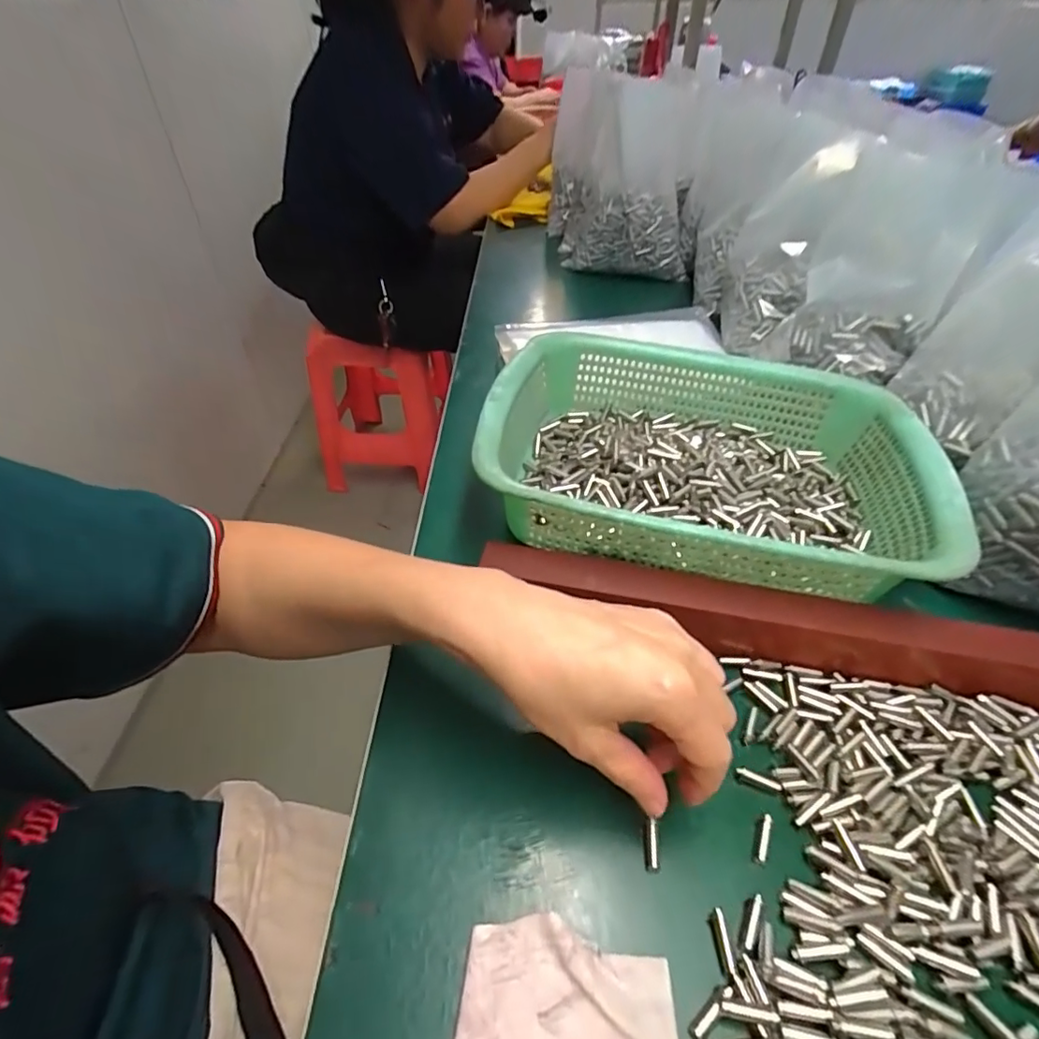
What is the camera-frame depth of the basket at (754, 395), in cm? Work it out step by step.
Edges: (475, 431), (974, 521)
True size parallel to the image plane ≈ 37.1 cm
Size in the image = √((974 - 475)² + (521 - 431)²) = 507 px
Focal length ≈ 540 px
Distance = focal length · true size / size in the image = 540 · 37.1 / 507 = 39.5 cm
